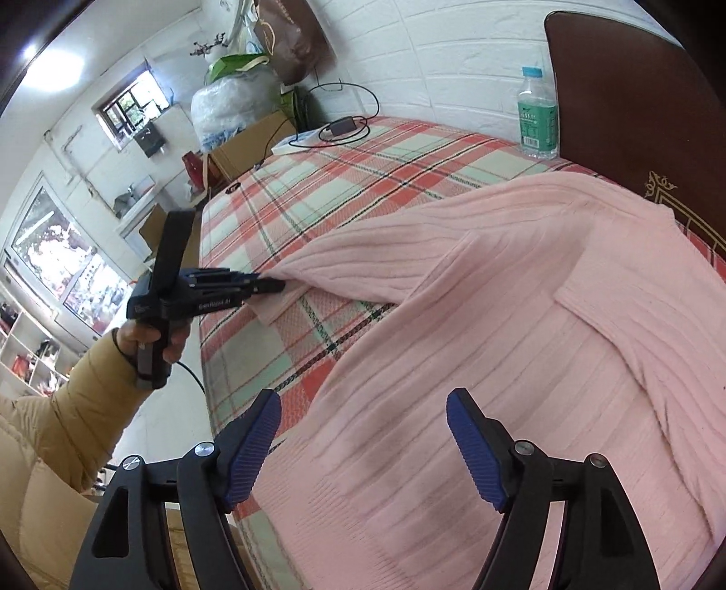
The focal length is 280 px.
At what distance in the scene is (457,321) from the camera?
0.650 ft

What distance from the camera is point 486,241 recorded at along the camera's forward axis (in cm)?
20.3

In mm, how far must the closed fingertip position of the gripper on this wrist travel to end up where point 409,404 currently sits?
62

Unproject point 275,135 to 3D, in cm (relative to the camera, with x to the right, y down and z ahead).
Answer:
(-34.1, -68.2, 87.3)

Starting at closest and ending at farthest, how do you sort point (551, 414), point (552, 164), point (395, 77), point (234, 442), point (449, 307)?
point (234, 442) < point (551, 414) < point (449, 307) < point (552, 164) < point (395, 77)

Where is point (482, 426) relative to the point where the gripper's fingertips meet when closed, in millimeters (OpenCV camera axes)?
(38, 1, -47)

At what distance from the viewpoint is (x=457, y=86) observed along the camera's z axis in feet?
1.290

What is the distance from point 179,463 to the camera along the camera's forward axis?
0.198 ft

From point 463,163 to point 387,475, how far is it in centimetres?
40.3

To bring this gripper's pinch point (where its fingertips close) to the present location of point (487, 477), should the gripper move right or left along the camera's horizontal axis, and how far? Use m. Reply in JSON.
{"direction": "right", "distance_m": 0.036}

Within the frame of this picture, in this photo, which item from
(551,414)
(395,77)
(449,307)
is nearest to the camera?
(551,414)

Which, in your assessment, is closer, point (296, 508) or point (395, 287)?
point (296, 508)

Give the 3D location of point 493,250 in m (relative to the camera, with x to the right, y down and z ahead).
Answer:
(0.103, -0.051, 0.203)

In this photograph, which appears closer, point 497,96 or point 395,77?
point 497,96

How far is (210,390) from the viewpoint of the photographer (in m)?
0.269

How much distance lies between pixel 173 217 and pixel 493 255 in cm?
28.7

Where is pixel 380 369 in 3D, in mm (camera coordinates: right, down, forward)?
(11, 39, 197)

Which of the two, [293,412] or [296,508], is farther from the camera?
[293,412]

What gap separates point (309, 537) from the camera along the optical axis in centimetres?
14.2

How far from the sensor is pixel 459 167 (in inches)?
13.81

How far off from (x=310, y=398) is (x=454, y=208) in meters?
0.239

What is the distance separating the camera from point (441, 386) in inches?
7.06

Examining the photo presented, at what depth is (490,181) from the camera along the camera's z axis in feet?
1.011

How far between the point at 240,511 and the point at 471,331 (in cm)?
22.9

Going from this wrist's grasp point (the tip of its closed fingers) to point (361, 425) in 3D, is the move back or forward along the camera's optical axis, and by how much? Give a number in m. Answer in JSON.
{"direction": "forward", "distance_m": 0.052}

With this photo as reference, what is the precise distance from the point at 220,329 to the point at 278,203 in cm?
27.8

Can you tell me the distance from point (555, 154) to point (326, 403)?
461 millimetres
